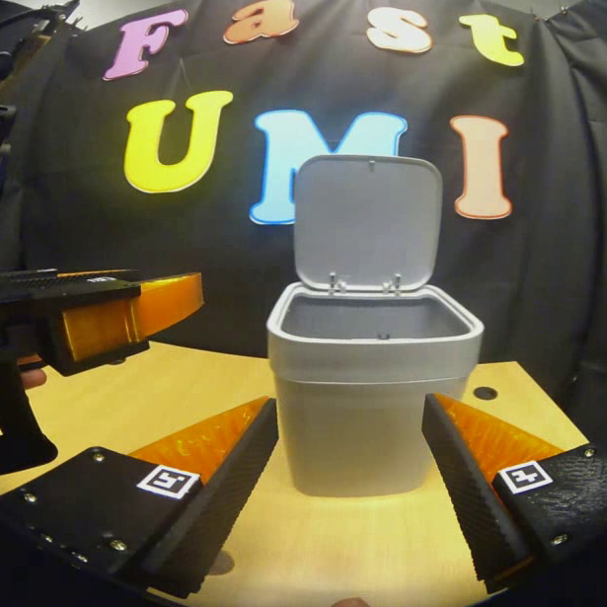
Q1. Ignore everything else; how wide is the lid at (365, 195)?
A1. The lid at (365, 195): about 19.7 centimeters.

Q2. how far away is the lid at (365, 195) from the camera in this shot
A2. Maybe 39.8 centimeters.

